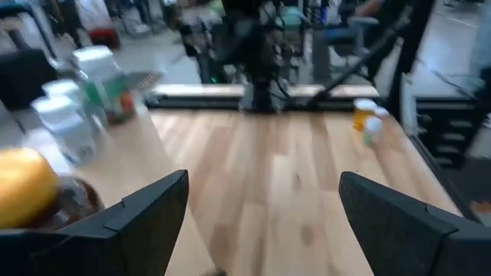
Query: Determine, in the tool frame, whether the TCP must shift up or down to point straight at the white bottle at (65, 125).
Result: down
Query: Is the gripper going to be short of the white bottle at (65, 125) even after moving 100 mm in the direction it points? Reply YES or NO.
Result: YES
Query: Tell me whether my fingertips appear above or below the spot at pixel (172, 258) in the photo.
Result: above
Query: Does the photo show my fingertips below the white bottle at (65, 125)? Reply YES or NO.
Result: YES
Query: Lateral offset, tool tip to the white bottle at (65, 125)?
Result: 9.7 in to the left
